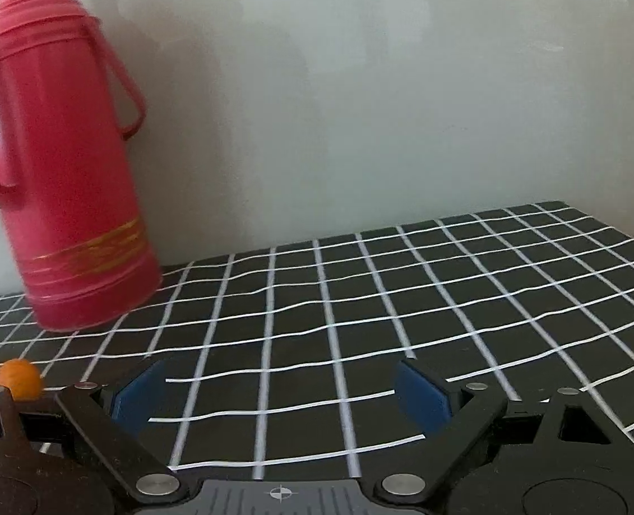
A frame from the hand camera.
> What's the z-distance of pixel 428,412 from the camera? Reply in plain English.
4.2 inches or so.
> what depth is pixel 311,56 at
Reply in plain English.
Roughly 16.4 inches from the viewpoint.
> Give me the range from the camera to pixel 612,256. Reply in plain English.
I'd say 12.8 inches.
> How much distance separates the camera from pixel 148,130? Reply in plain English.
Close to 16.8 inches.
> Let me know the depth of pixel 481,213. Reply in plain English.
About 18.5 inches from the camera.
